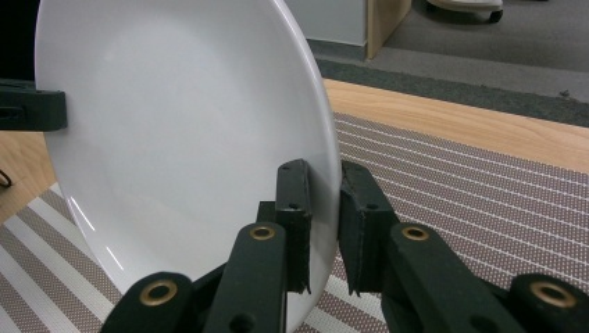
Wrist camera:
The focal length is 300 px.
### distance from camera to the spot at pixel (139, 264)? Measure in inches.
It's roughly 7.1 in from the lens.

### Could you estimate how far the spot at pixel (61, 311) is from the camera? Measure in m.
Maybe 0.209 m.

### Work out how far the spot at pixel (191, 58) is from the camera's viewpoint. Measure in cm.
Maybe 13.9 cm.

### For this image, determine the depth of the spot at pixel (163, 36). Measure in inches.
Roughly 5.7 in from the viewpoint.

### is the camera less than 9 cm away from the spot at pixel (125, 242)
No.

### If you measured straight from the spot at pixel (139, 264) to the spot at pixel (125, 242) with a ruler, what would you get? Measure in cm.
Estimated: 1.7 cm.

